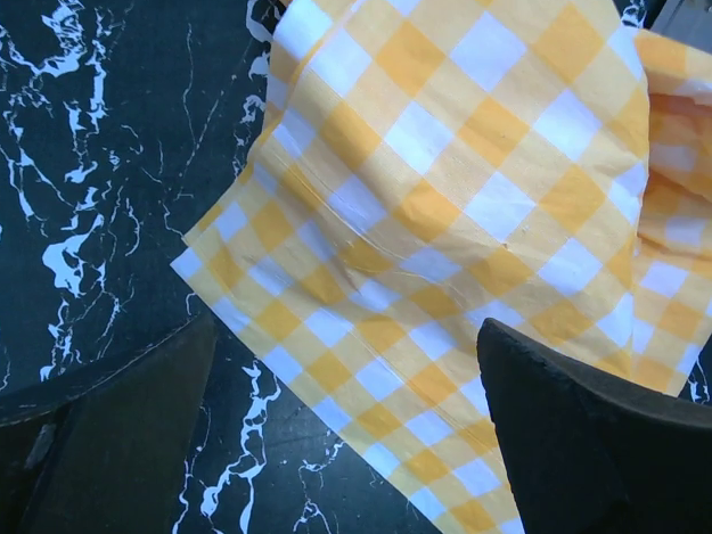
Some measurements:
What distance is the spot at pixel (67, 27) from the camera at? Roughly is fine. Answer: About 31 cm.
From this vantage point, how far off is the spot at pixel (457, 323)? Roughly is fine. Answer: About 27 cm.
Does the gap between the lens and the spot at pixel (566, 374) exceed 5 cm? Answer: Yep.
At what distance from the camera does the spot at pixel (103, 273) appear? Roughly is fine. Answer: About 30 cm.
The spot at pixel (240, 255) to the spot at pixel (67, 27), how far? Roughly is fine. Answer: About 20 cm.
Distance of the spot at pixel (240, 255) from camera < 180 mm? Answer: Nope.
